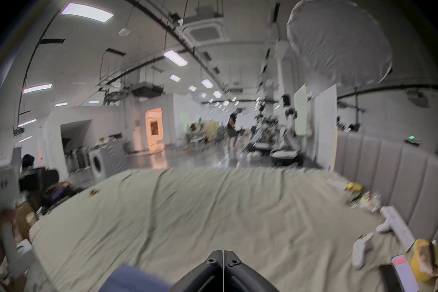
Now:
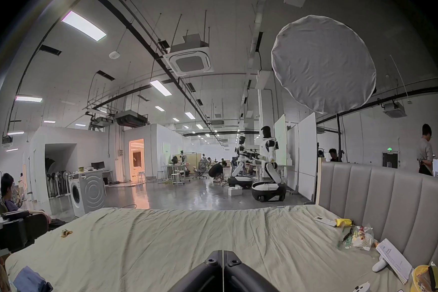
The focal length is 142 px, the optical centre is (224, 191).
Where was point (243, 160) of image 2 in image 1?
[261, 128]
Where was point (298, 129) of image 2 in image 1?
[318, 100]
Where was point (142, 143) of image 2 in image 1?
[159, 113]
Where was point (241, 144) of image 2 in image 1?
[260, 112]
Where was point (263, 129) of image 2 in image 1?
[282, 97]
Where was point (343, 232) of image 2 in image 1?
[353, 194]
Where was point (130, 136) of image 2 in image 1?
[147, 107]
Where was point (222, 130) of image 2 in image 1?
[241, 98]
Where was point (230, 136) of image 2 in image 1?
[249, 104]
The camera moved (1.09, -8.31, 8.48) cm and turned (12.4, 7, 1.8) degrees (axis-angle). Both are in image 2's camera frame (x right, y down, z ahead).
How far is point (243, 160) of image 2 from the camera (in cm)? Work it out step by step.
Match in image 1: (261, 128)
Lens distortion: too large to triangulate
Estimated depth ≈ 394.3 cm
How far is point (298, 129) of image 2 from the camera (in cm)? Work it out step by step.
Match in image 1: (318, 100)
Lens distortion: too large to triangulate
Estimated depth ≈ 297.3 cm
